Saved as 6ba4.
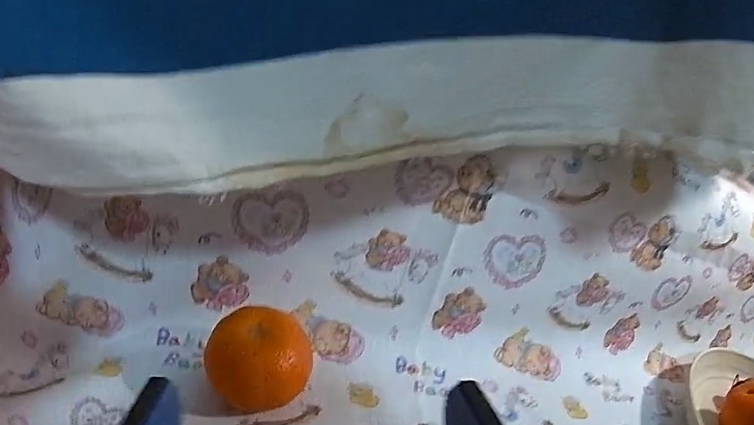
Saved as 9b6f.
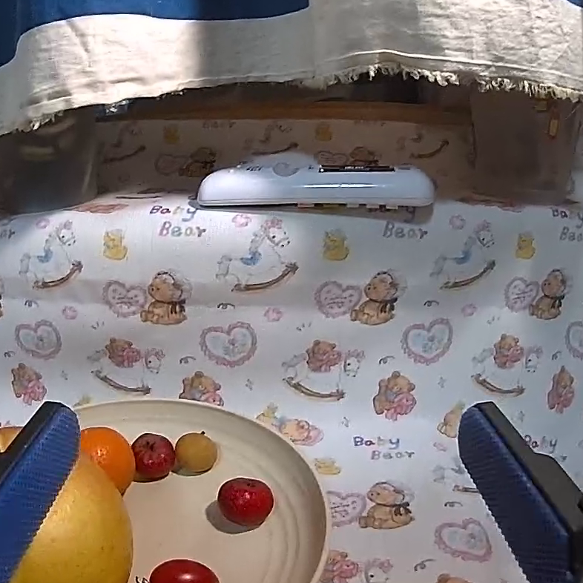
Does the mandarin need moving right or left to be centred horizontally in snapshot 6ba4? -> right
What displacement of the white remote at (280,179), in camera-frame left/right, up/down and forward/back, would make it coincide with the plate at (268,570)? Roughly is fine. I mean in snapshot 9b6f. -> 0.01 m to the left; 0.19 m down; 0.08 m back
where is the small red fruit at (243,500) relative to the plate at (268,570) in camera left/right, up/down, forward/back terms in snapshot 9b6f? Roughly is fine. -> 0.01 m to the left; 0.03 m up; 0.02 m forward
